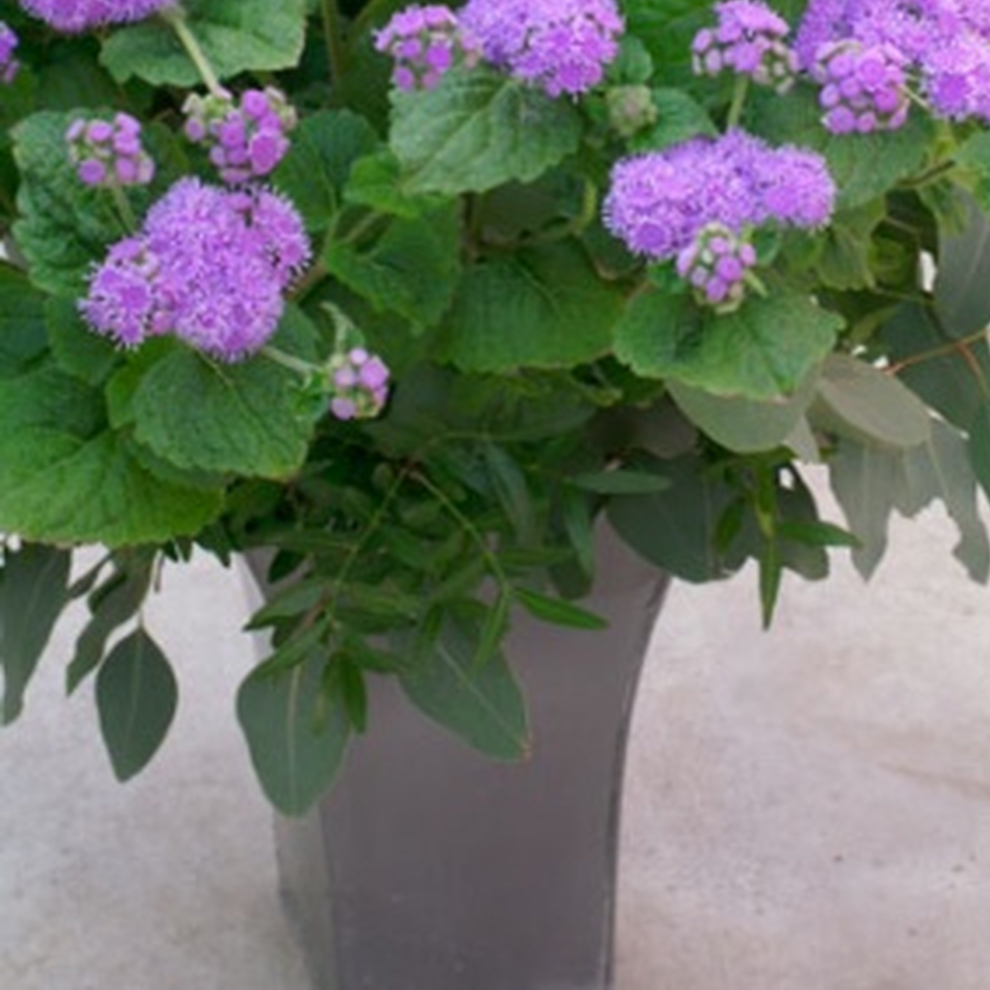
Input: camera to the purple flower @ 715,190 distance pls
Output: 158.6 centimeters
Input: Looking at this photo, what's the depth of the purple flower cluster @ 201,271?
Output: 159.6 centimeters
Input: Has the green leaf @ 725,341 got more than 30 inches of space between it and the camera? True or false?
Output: true
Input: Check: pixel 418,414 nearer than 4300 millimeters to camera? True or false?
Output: true
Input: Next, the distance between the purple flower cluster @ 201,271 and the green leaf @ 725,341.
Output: 17.1 centimeters
